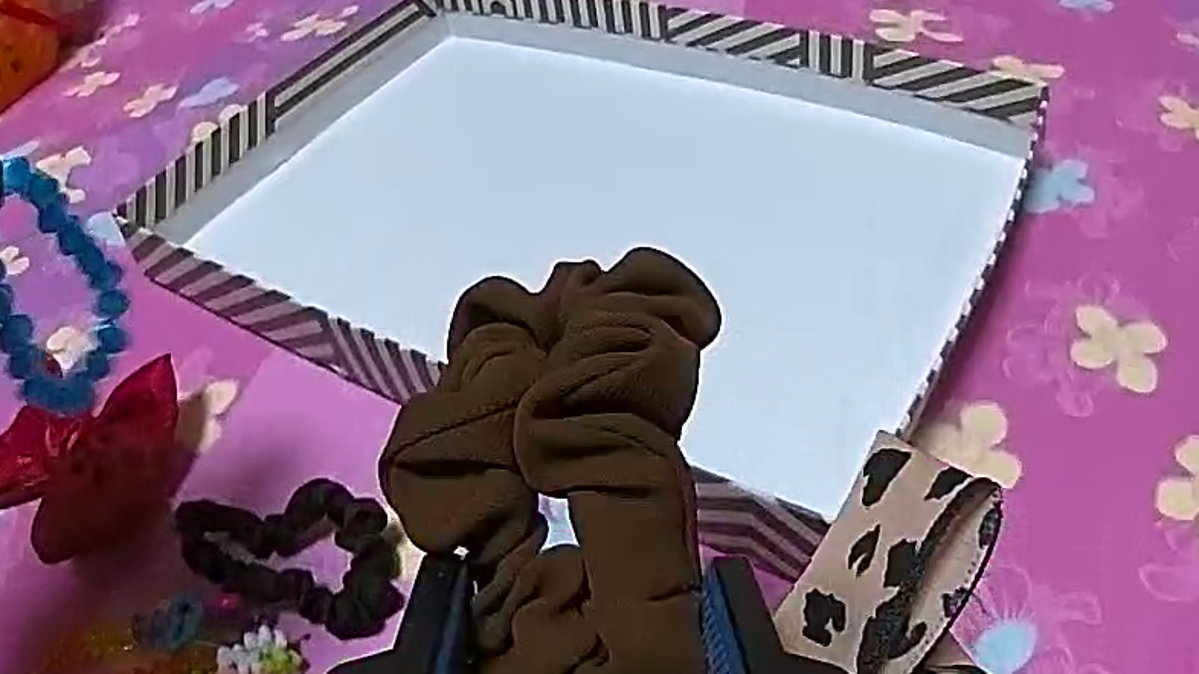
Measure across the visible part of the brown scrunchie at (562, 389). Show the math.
True size: about 4.2 cm
Edges: (386, 493), (693, 507)
Size in the image = sqrt((693 - 386)^2 + (507 - 493)^2) = 307 px
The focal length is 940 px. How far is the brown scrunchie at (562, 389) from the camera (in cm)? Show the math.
Distance = focal length * true size / size in the image = 940 * 4.2 / 307 = 12.9 cm
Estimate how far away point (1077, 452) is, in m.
0.255
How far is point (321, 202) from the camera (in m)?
0.412
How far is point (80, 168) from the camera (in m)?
0.476
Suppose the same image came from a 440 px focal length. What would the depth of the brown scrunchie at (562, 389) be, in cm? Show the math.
Distance = focal length * true size / size in the image = 440 * 4.2 / 307 = 6.0 cm
